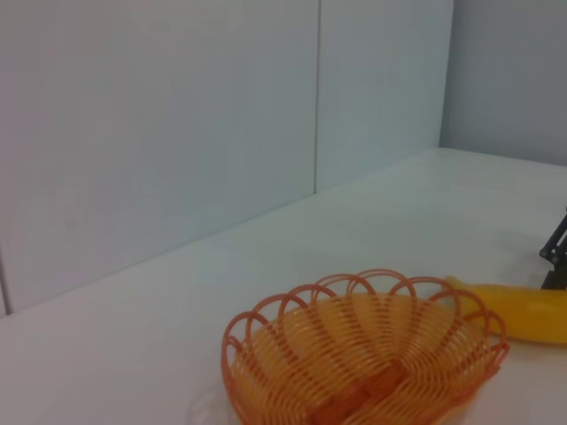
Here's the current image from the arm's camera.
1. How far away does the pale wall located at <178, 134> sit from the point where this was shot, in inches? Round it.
19 in.
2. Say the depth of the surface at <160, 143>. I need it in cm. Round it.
48 cm.
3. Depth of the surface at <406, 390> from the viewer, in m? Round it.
0.32 m.
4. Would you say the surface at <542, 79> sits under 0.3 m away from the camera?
No.
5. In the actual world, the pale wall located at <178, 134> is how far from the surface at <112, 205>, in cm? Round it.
9 cm.
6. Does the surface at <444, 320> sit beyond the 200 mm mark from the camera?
Yes.
